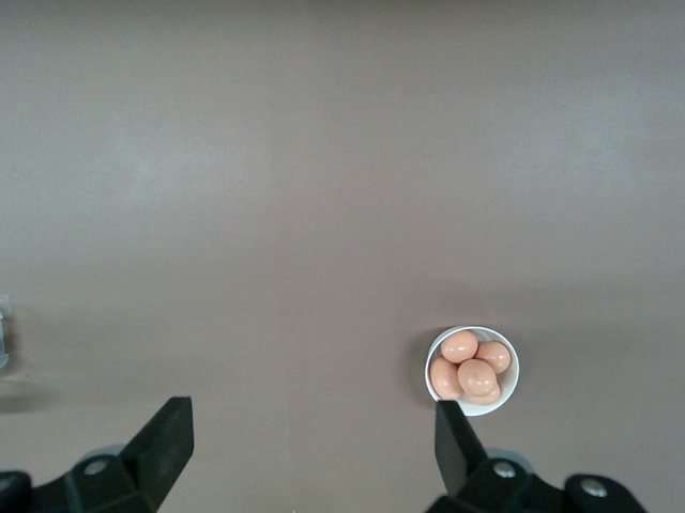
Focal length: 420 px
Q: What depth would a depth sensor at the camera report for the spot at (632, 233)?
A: 21.0 inches
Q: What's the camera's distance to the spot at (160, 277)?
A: 21.8 inches
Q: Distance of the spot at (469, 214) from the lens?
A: 21.1 inches
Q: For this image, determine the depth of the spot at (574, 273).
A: 21.3 inches
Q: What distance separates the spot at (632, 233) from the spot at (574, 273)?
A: 3.5 inches
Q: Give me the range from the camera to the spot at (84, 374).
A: 22.5 inches
